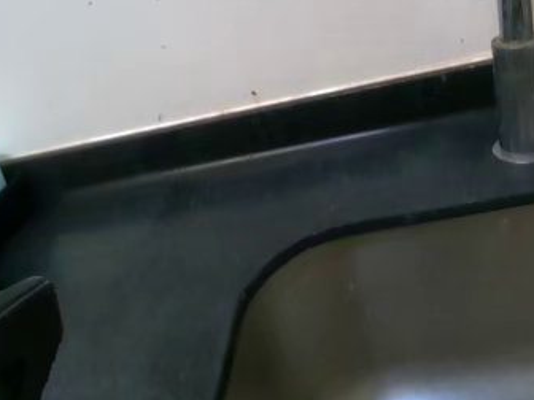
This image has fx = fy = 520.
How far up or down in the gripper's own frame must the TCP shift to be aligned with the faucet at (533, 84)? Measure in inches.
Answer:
2.7 inches down
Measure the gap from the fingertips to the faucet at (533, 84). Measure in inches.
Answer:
approx. 13.0 inches
